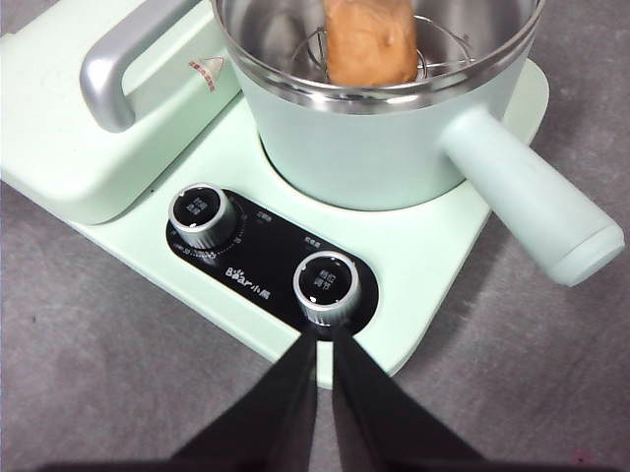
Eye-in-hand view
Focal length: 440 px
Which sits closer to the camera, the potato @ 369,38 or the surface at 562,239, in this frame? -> The surface at 562,239.
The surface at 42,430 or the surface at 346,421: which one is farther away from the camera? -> The surface at 42,430.
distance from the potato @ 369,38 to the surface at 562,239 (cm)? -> 13.0 centimeters.
